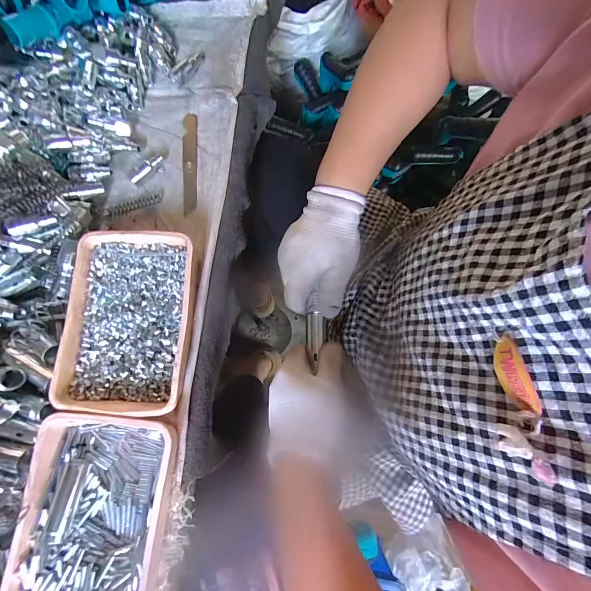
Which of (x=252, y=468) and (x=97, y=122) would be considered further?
(x=252, y=468)

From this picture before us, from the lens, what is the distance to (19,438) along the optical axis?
321 mm

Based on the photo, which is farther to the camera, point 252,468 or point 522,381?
point 252,468

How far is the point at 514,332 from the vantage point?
17.5 centimetres

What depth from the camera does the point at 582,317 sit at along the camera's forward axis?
0.445 feet

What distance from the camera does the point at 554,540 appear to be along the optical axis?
0.149 meters

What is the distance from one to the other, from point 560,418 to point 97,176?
51.3 cm

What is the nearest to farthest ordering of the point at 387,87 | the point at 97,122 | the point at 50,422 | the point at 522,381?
the point at 522,381 → the point at 387,87 → the point at 50,422 → the point at 97,122

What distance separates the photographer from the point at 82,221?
384 millimetres

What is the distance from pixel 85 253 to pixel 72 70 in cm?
26.0

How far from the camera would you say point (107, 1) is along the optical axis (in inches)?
17.69

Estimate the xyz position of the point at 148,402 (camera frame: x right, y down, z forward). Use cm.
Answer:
(-16.0, 11.7, 33.9)

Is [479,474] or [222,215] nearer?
[479,474]

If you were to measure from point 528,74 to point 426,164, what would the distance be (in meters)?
0.476

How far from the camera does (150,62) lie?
45.3 centimetres

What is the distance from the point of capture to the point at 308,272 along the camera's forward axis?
1.004ft

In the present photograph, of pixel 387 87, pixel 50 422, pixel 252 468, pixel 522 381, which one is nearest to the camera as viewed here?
pixel 522 381

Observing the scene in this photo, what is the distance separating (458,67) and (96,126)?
443mm

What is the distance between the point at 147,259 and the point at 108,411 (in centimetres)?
17.3

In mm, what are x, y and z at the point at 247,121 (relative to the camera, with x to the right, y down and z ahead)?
(-69, -251, 448)

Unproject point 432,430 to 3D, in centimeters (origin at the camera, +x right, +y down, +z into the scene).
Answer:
(9.4, 9.3, 21.3)

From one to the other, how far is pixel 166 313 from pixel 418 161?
0.591 m

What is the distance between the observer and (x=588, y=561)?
0.137 metres
